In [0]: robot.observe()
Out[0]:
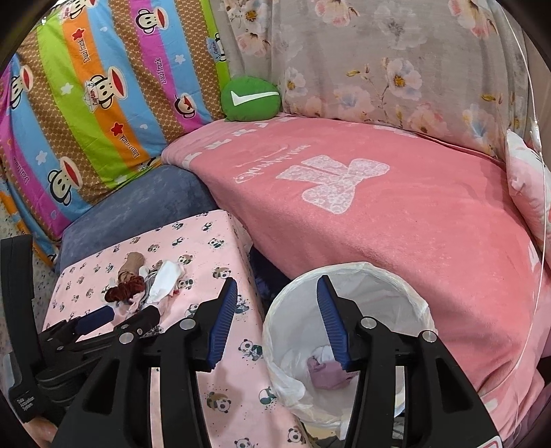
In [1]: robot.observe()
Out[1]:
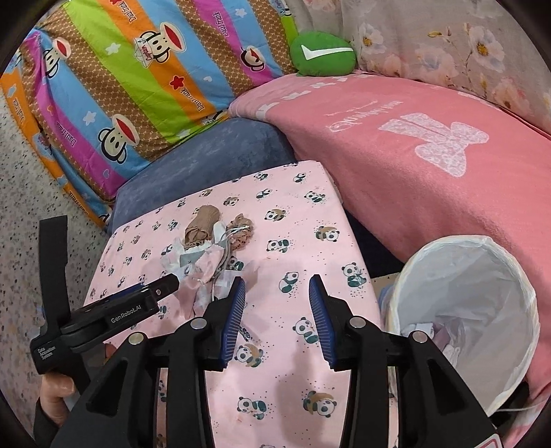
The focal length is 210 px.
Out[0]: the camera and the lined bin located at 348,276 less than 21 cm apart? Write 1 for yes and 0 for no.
0
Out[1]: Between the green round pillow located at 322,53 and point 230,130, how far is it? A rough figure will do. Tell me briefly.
That's roughly 65 cm.
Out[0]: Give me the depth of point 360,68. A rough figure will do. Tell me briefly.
63 cm from the camera.
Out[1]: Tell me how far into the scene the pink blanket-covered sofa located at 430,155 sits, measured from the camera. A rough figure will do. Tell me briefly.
29 cm, roughly.
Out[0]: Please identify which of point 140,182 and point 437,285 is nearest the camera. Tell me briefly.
The nearer one is point 437,285.
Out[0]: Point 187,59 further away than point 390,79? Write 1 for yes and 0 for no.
1
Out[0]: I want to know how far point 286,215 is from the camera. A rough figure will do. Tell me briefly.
It's 44 cm away.
